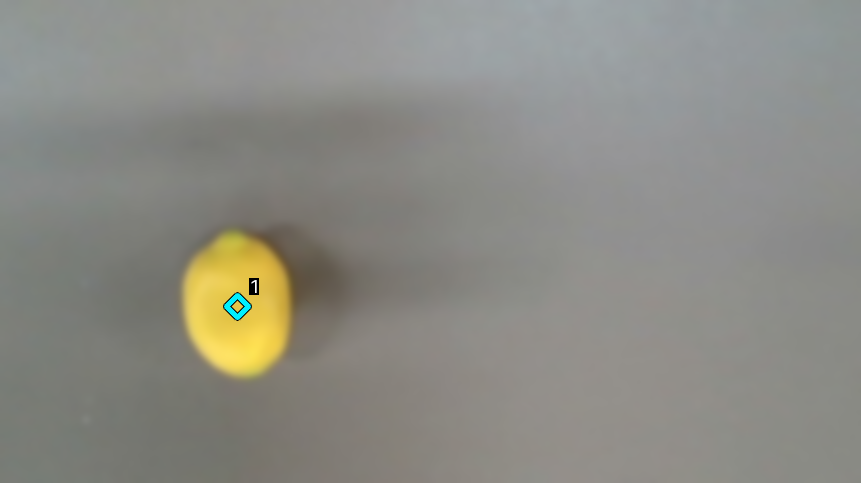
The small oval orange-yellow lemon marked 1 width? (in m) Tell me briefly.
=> Just about 0.062 m.
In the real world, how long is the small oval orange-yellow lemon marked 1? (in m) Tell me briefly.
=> Around 0.088 m, longest side.
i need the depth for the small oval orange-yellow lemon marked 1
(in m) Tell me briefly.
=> It's about 0.418 m away.
